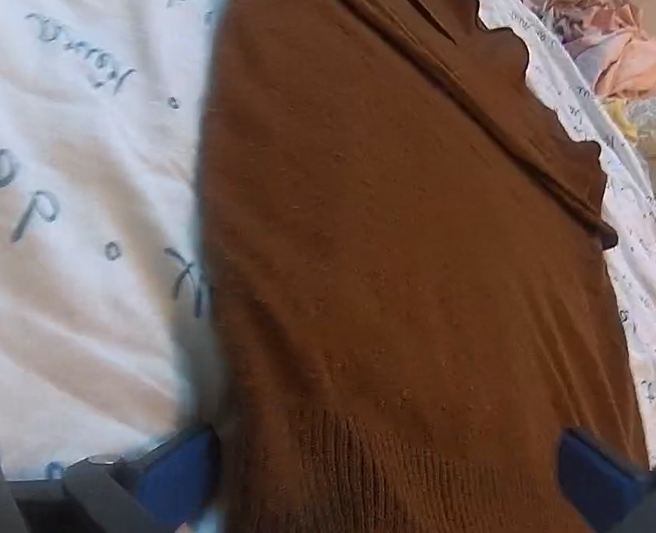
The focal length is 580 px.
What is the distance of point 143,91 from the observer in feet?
0.59

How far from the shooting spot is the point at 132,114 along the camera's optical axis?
0.17 metres

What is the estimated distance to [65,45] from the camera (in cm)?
16.1

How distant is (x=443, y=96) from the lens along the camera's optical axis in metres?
0.38

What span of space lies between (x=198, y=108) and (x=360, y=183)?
80 mm

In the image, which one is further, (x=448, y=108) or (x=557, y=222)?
(x=557, y=222)

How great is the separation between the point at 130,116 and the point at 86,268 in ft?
0.19

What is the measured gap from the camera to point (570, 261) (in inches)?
16.69

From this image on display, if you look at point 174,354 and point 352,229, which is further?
point 352,229

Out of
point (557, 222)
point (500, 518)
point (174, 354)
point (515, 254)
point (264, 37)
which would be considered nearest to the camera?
point (174, 354)

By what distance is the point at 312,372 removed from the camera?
0.552ft

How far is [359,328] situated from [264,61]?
0.12 meters

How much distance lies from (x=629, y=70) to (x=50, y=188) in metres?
1.22

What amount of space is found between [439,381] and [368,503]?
74 mm

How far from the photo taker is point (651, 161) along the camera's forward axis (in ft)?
3.20

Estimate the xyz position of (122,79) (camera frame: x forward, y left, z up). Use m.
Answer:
(0.174, 0.067, 0.061)

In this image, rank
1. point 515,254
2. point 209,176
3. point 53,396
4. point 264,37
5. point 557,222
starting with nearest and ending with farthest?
point 53,396, point 209,176, point 264,37, point 515,254, point 557,222

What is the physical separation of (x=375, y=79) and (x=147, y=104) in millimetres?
162

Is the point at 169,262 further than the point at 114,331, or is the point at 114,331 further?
the point at 169,262

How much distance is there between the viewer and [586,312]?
399mm

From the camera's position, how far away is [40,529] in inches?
3.27

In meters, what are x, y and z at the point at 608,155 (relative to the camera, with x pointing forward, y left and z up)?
(0.721, -0.379, 0.156)

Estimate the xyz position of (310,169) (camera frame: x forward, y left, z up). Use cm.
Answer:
(22.2, 0.7, 3.7)
